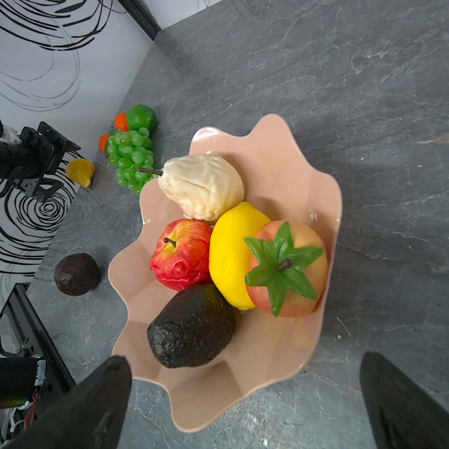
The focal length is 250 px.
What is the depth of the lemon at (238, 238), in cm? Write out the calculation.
Actual size ≈ 8.1 cm
Endpoints: (227, 301), (245, 202)
Size in pixels = √((245 − 227)² + (301 − 202)²) = 101 px
Distance = focal length × actual size ÷ size in pixels = 250 × 8.1 ÷ 101 = 20.0 cm
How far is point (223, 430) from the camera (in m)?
0.221
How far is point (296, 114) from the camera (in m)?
0.305
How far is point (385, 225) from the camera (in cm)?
20.7
